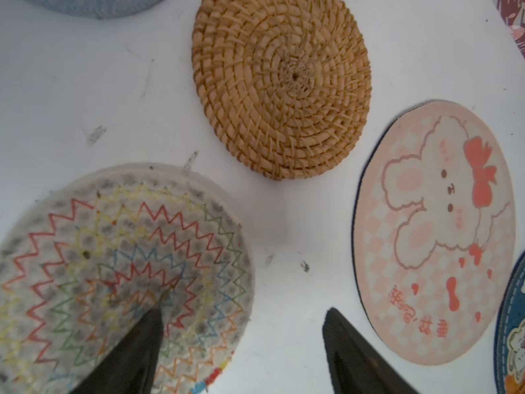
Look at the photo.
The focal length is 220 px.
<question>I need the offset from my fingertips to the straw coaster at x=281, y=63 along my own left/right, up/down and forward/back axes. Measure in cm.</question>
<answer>2.1 cm to the right, 9.2 cm up and 7.0 cm forward</answer>
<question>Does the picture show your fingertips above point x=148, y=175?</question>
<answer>no</answer>
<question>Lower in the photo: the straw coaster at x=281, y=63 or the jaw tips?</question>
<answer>the jaw tips</answer>
